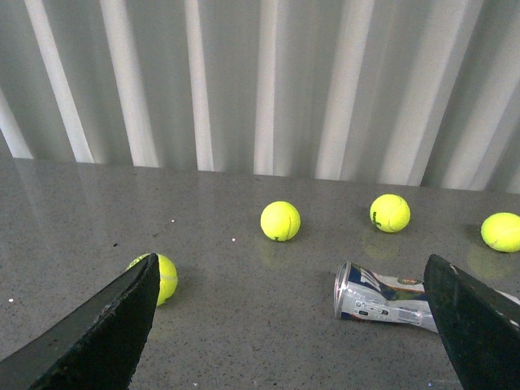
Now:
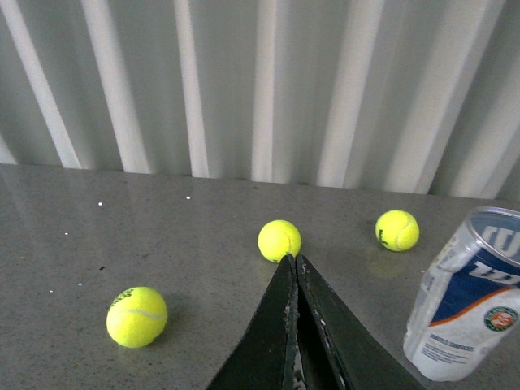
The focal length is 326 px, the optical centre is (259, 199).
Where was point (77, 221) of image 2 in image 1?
[91, 206]
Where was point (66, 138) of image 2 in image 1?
[80, 133]
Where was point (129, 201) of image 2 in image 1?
[139, 190]
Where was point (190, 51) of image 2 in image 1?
[198, 51]
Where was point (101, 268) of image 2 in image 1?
[115, 245]
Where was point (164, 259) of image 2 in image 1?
[173, 238]
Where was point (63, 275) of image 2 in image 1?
[80, 250]
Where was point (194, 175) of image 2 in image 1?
[200, 168]
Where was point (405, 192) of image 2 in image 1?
[399, 184]
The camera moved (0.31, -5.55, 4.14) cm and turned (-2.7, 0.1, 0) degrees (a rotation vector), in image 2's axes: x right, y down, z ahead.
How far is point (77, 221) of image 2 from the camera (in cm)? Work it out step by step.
In image 1: (91, 206)
Lens distortion: small
Corrected for the turn = (91, 206) rotated by (2.7, -0.1, 0) degrees = (90, 191)
Parallax in y = 191 - 221 = -30 px
Pixels from centre = 191 - 199 = -8 px
Depth = (focal length * move down - pixels from centre * move ahead) / parallax = (326 * (-5.55) - (-8) * 4.14) / (-30) = (-1809.3 - (-33.12)) / (-30) = -1776.18 / (-30) = 59.2 cm
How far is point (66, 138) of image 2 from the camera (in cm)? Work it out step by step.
In image 1: (80, 133)
Lens distortion: small
Corrected for the turn = (80, 133) rotated by (2.7, -0.1, 0) degrees = (77, 117)
Parallax in y = 117 - 138 = -21 px
Pixels from centre = 117 - 199 = -82 px
Depth = (focal length * move down - pixels from centre * move ahead) / parallax = (326 * (-5.55) - (-82) * 4.14) / (-21) = (-1809.3 - (-339.48)) / (-21) = -1469.82 / (-21) = 70.0 cm
